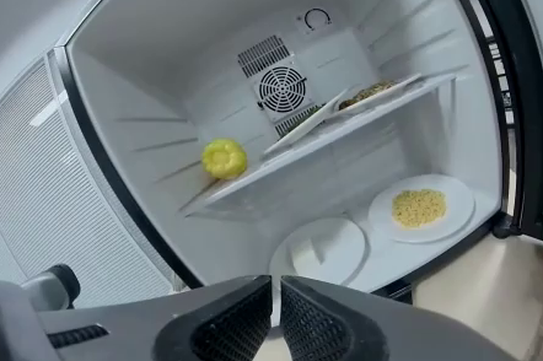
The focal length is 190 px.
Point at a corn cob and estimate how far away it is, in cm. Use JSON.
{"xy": [226, 159], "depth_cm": 19.5}
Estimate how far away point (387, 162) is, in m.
0.337
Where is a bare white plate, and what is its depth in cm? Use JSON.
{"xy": [326, 248], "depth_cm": 27.3}
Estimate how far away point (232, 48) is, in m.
0.284
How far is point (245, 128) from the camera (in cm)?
33.5
